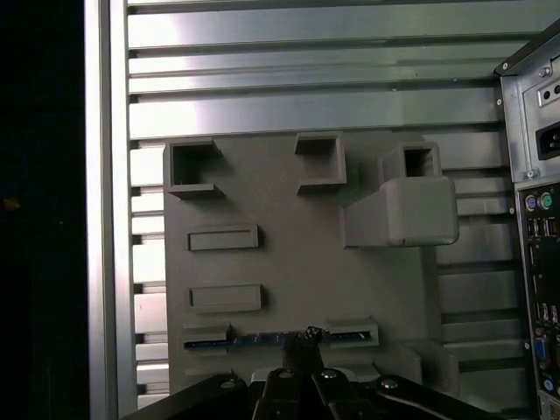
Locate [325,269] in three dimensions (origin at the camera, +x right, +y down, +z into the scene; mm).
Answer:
(37, 44, 276)

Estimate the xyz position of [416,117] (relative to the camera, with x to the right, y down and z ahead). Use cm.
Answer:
(11.7, -8.3, 29.5)

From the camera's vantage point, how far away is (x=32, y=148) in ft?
3.553

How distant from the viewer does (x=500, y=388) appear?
279 mm

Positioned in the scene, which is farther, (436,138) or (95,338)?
(436,138)

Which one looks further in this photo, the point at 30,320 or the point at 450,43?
the point at 30,320

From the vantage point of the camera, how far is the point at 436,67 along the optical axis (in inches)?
11.78

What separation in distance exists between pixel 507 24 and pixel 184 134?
11.82 inches

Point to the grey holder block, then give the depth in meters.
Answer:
(297, 263), 0.276 meters

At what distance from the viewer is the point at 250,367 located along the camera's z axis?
0.269m

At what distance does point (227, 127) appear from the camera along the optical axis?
0.289m

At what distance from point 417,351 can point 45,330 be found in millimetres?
1147

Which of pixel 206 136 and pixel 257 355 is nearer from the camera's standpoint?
pixel 257 355

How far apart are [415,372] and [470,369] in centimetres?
7.6

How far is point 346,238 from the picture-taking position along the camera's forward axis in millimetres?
271

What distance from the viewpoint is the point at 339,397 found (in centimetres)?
9.9

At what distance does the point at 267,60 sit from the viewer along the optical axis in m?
0.296

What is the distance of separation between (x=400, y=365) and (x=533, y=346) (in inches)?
4.23
